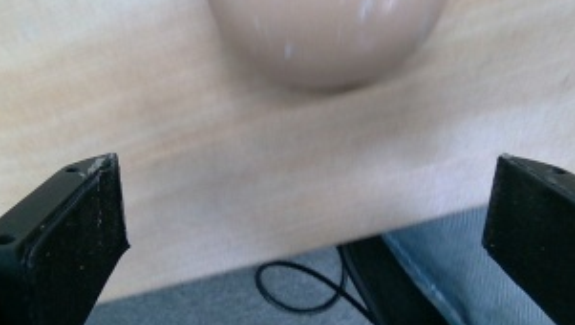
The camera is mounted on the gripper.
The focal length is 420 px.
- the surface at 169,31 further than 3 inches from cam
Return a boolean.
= true
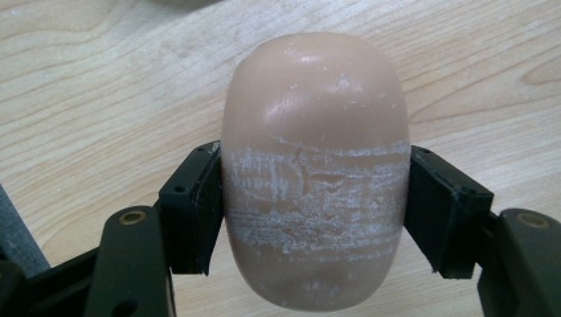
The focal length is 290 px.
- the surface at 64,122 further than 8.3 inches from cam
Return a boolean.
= false
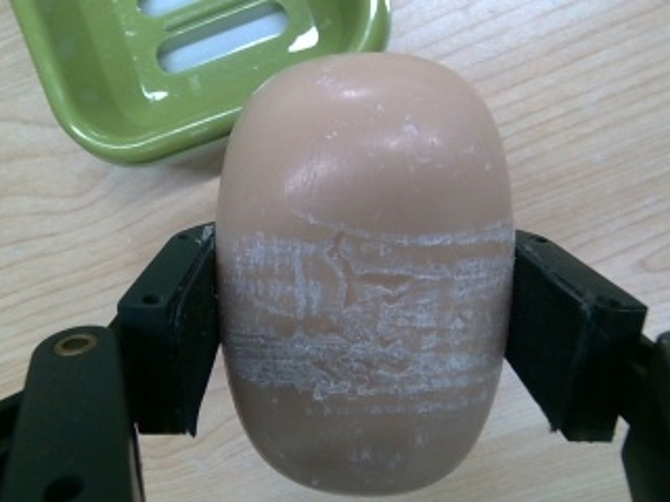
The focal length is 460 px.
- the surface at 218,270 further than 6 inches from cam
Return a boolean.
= false
